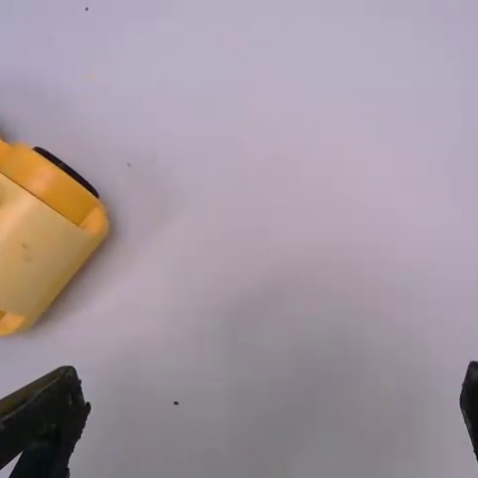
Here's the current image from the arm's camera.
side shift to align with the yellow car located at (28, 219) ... Left 7 cm.
